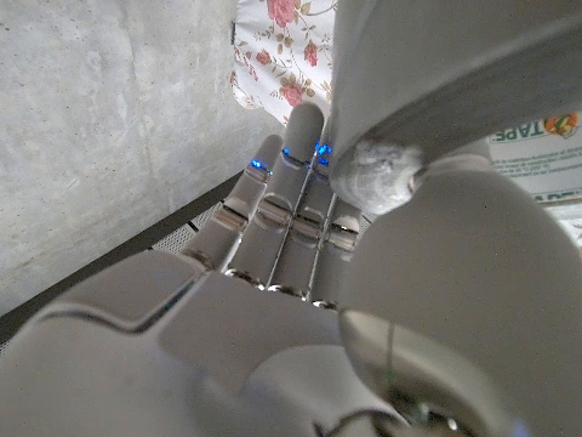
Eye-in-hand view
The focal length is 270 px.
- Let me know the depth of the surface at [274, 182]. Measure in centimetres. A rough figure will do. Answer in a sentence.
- The surface at [274, 182] has a depth from the camera of 12 centimetres.
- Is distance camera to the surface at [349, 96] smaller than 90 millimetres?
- Yes.
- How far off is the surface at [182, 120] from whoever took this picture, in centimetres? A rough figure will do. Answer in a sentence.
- Looking through the camera, the surface at [182, 120] is about 98 centimetres away.
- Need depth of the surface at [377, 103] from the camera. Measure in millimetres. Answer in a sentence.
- The distance from the camera to the surface at [377, 103] is 61 millimetres.
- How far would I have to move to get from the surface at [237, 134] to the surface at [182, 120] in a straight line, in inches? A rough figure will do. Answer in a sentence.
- In the real scene, the surface at [237, 134] and the surface at [182, 120] are separated by 13 inches, point to point.
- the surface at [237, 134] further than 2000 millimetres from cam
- No.
